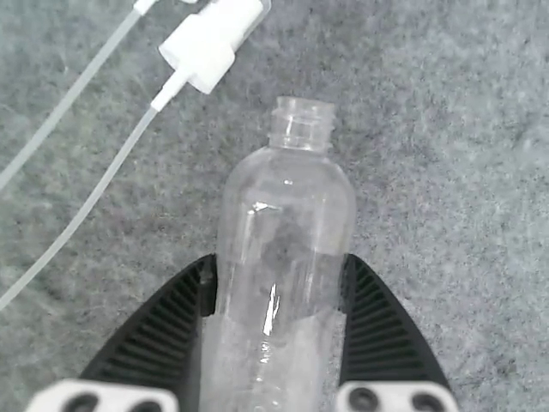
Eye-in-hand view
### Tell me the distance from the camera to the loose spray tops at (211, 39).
5.6 in

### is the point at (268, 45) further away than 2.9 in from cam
yes

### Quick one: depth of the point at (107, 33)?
5.8 in

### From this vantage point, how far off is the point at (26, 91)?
5.7 in

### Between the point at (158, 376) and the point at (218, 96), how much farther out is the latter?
3.0 in

